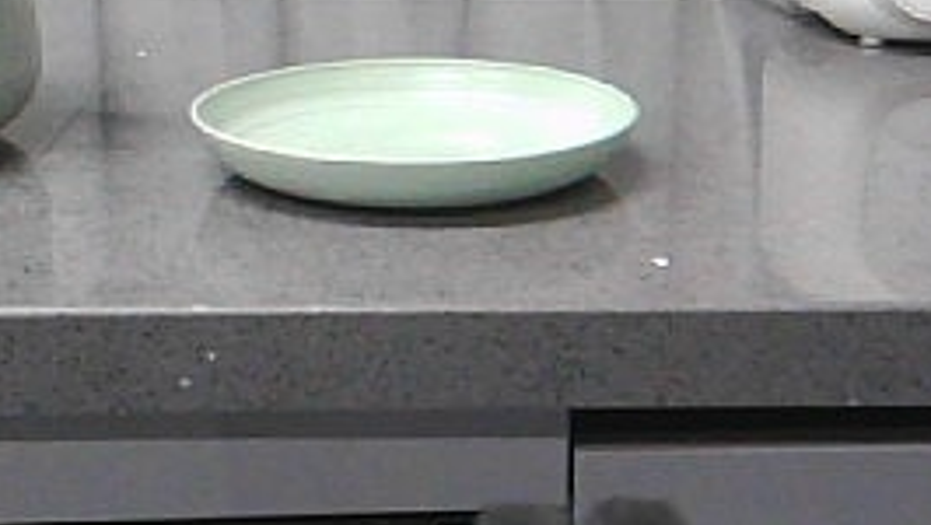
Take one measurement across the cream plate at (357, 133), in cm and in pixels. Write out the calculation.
True span ≈ 18.4 cm
Endpoints: (208, 133), (624, 133)
Span in the image = 624 - 208 = 416 px
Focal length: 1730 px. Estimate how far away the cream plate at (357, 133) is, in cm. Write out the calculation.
Distance = focal length · true span / span in the image = 1730 · 18.4 / 416 = 76.5 cm
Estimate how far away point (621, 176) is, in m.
0.769
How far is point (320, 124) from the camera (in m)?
0.809
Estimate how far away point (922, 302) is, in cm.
62.6
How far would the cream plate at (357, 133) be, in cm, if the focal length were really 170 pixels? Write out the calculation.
Distance = focal length · true span / span in the image = 170 · 18.4 / 416 = 7.5 cm
